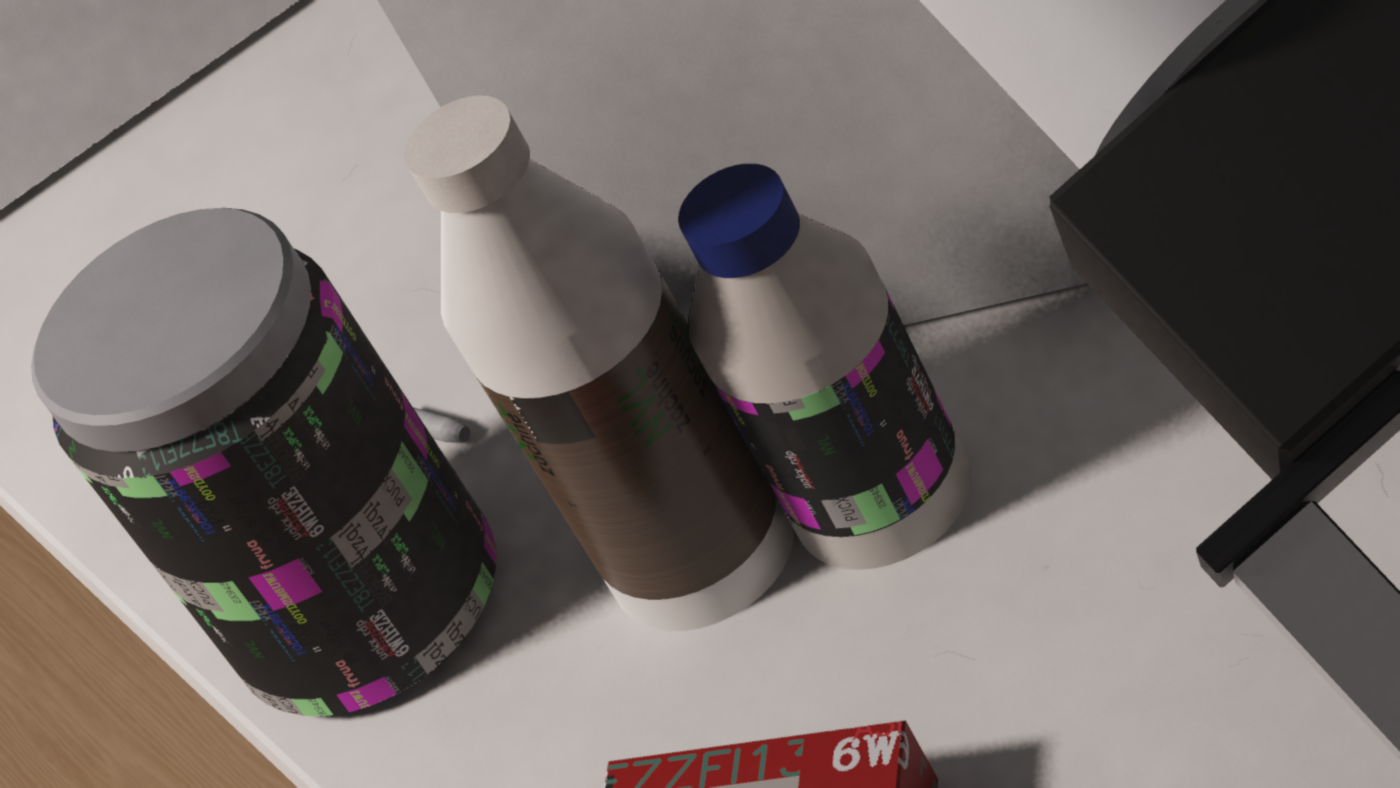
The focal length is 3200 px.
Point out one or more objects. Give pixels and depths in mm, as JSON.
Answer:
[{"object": "bottle", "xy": [819, 374], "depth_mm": 859}]

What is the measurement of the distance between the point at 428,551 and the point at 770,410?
0.12 m

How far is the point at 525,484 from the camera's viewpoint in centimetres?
99.2

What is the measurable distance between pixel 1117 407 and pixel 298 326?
0.771 feet

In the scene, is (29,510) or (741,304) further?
(29,510)

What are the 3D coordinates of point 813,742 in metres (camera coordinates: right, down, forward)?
(0.030, 0.092, 0.840)

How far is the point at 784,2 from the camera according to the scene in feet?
2.89

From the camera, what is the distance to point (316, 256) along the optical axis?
1.11 m

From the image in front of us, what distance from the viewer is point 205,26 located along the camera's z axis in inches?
47.13

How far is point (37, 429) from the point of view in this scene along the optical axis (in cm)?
110.3

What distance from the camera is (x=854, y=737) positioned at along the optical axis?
836 mm

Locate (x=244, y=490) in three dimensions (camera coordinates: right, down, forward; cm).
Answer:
(-12.5, 2.7, 87.9)

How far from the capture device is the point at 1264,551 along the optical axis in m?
0.55

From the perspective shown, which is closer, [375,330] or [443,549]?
[443,549]

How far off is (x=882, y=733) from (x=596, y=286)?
0.14m

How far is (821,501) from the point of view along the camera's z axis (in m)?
0.89

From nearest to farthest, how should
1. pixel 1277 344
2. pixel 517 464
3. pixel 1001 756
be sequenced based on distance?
pixel 1277 344 < pixel 1001 756 < pixel 517 464

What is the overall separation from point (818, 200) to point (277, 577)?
191 mm
